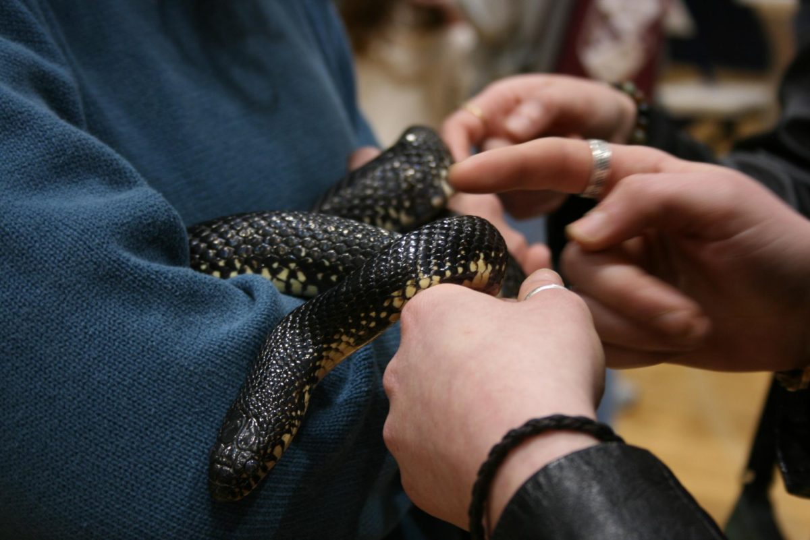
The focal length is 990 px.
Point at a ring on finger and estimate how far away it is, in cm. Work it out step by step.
Position in the image: (598, 168)
Edges: (592, 198), (603, 141)
Size in the image = sqrt((603 - 592)**2 + (198 - 141)**2) = 58 px
Real size ~ 2.0 cm
Distance = focal length * real size / size in the image = 990 * 2.0 / 58 = 34.1 cm
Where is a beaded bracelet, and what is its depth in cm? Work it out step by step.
Position in the image: (640, 112)
Edges: (630, 81), (643, 144)
Size in the image = sqrt((643 - 630)**2 + (144 - 81)**2) = 64 px
Real size ~ 3.0 cm
Distance = focal length * real size / size in the image = 990 * 3.0 / 64 = 46.4 cm
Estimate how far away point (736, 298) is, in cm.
34.8
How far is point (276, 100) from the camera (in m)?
0.406
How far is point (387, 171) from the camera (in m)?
0.419
